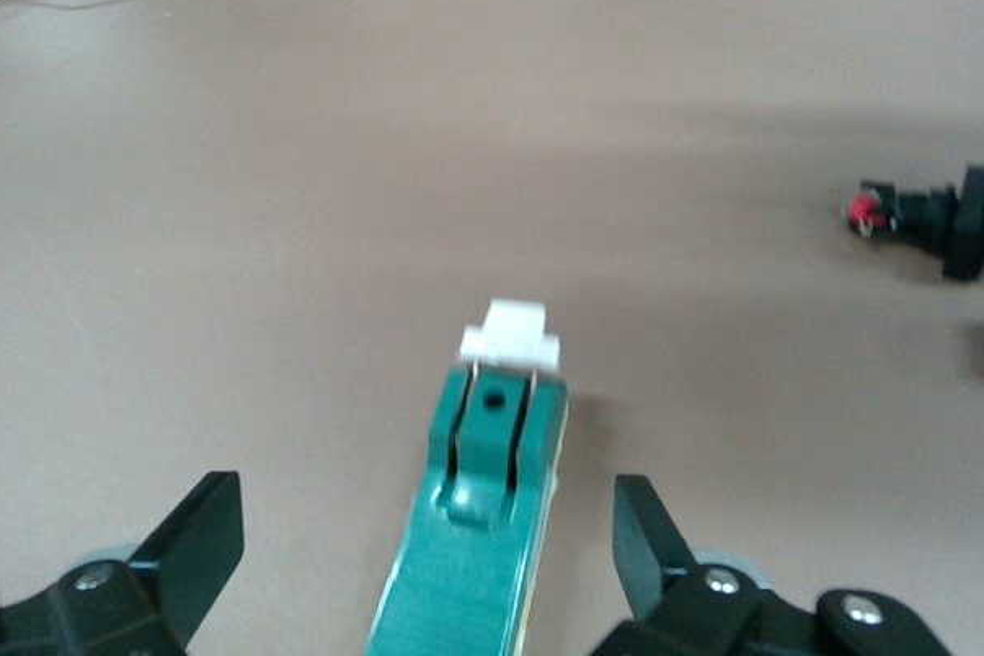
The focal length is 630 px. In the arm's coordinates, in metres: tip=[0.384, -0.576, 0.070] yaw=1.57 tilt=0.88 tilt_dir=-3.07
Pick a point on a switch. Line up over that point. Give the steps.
Switch: at (478, 526)
Going straight down, the gripper lands at: (452, 582)
Offset right in the picture ≈ 0.009 m
Offset up in the picture ≈ 0.017 m
Picture right, in the arm's axes = (cos(yaw), sin(yaw)) = (cos(1.57), sin(1.57)) = (0.001, 1.000)
Picture up, in the arm's axes = (-sin(yaw), cos(yaw)) = (-1.000, 0.001)
Move = offset right * picture right + offset up * picture up = 0.009 * (0.001, 1.000) + 0.017 * (-1.000, 0.001) = (-0.017, 0.009) m
Target = tip + move = (0.384, -0.576) + (-0.017, 0.009) = (0.367, -0.567) m
Length of the move = sqrt((-0.017)^2 + 0.009^2) = 0.019 m
Lined up already (within 0.02 m)? 0.019 < 0.02, so yes
